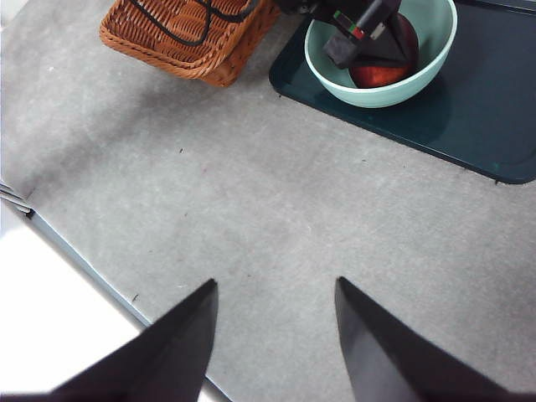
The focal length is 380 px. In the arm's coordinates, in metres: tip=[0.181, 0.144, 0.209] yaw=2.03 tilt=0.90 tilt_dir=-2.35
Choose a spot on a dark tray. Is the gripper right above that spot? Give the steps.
Dark tray: pixel (471, 119)
Spot straight below the gripper: (369, 345)
Offset right in the image ≈ 0.101 m
Offset up in the image ≈ 0.171 m
Image right, in the arm's axes = (cos(yaw), sin(yaw)) = (cos(2.03), sin(2.03)) = (-0.443, 0.896)
Image up, in the arm's axes = (-sin(yaw), cos(yaw)) = (-0.896, -0.443)
Move = offset right × image right + offset up × image up = 0.101 × (-0.443, 0.896) + 0.171 × (-0.896, -0.443) = (-0.198, 0.015) m
Target = tip + move = (0.181, 0.144) + (-0.198, 0.015) = (-0.017, 0.159) m
Length of the move = √((-0.198)² + 0.015²) = 0.199 m
Lined up (within 0.02 m)? 0.199 ≥ 0.02, so no
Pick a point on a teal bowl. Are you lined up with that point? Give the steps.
Teal bowl: pixel (432, 18)
Spot straight below the gripper: (369, 345)
Offset right in the image ≈ 0.084 m
Offset up in the image ≈ 0.245 m
Image right, in the arm's axes = (cos(yaw), sin(yaw)) = (cos(2.03), sin(2.03)) = (-0.443, 0.896)
Image up, in the arm's axes = (-sin(yaw), cos(yaw)) = (-0.896, -0.443)
Move = offset right × image right + offset up × image up = 0.084 × (-0.443, 0.896) + 0.245 × (-0.896, -0.443) = (-0.257, -0.033) m
Target = tip + move = (0.181, 0.144) + (-0.257, -0.033) = (-0.076, 0.111) m
Length of the move = √((-0.257)² + (-0.033)²) = 0.259 m
Lined up (within 0.02 m)? 0.259 ≥ 0.02, so no
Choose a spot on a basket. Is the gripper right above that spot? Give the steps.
Basket: pixel (214, 62)
Spot straight below the gripper: (369, 345)
Offset right in the image ≈ -0.105 m
Offset up in the image ≈ 0.243 m
Image right, in the arm's axes = (cos(yaw), sin(yaw)) = (cos(2.03), sin(2.03)) = (-0.443, 0.896)
Image up, in the arm's axes = (-sin(yaw), cos(yaw)) = (-0.896, -0.443)
Move = offset right × image right + offset up × image up = -0.105 × (-0.443, 0.896) + 0.243 × (-0.896, -0.443) = (-0.171, -0.202) m
Target = tip + move = (0.181, 0.144) + (-0.171, -0.202) = (0.010, -0.058) m
Length of the move = √((-0.171)² + (-0.202)²) = 0.265 m
Lined up (within 0.02 m)? 0.265 ≥ 0.02, so no
